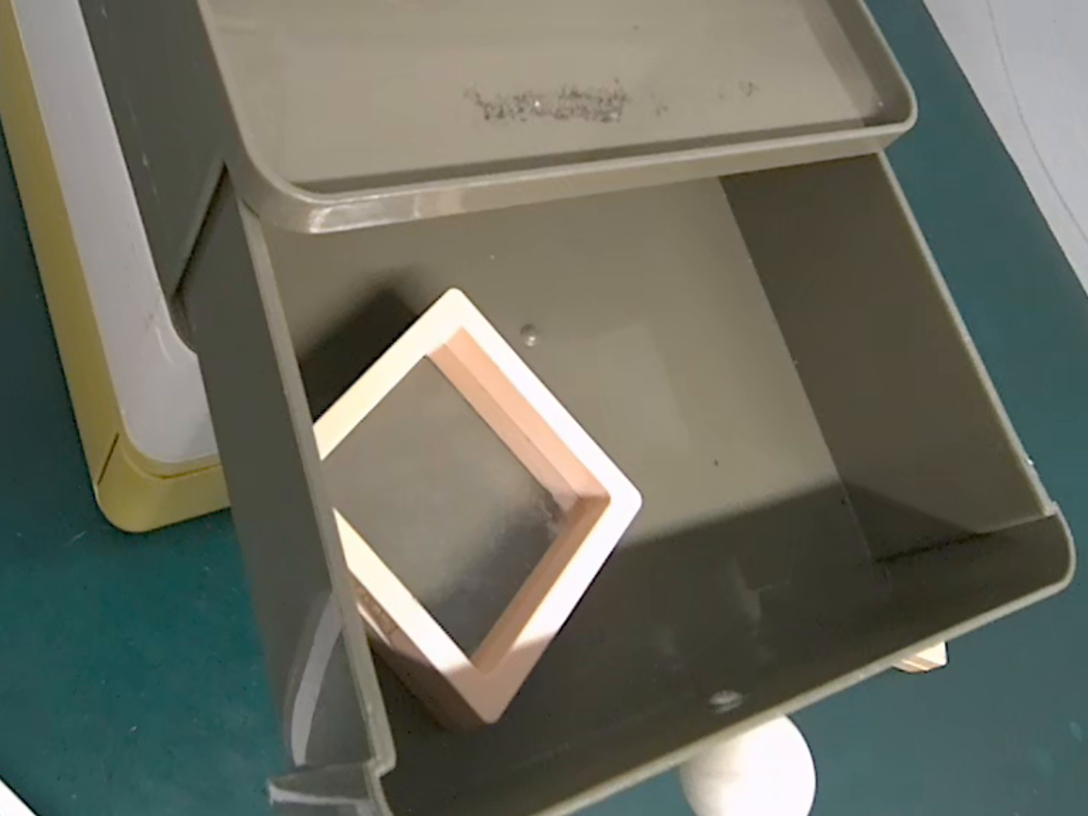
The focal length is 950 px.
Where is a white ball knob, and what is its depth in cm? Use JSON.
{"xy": [751, 801], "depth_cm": 20.4}
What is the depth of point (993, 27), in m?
0.74
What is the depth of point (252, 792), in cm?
32.6
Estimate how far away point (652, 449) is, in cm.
26.0
